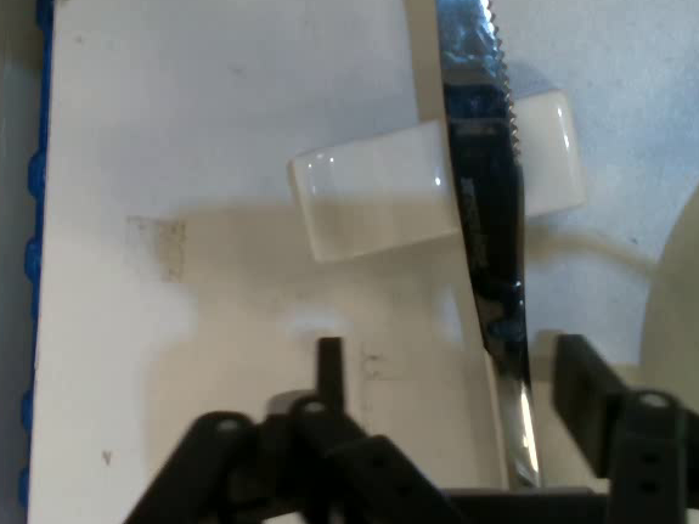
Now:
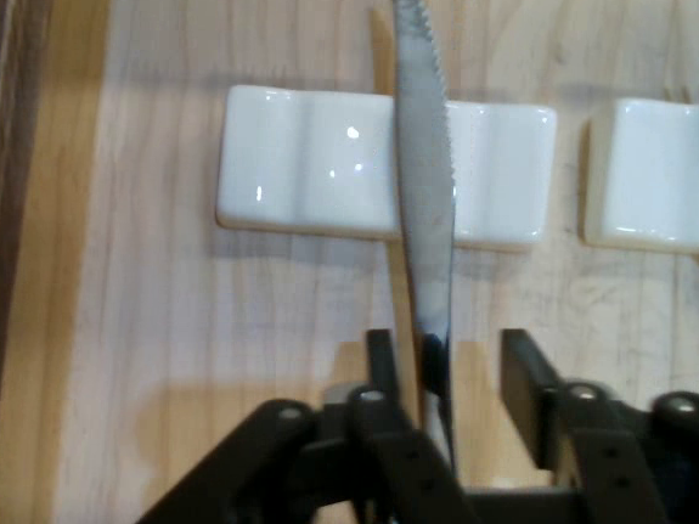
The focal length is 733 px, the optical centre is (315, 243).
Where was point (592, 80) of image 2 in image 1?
out of view
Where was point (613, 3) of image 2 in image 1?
out of view
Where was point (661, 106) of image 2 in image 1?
out of view
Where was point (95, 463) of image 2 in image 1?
out of view
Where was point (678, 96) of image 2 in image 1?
out of view
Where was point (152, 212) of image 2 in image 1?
out of view
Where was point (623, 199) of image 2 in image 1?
out of view
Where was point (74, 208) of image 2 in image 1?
out of view
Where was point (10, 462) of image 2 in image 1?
out of view
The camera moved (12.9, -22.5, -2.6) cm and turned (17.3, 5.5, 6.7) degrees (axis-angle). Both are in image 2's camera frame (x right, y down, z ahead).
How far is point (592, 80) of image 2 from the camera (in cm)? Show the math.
Match in image 1: out of view, so can't triangulate
Depth: about 24.9 cm
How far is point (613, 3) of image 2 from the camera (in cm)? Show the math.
Match in image 1: out of view, so can't triangulate
Depth: about 25.3 cm
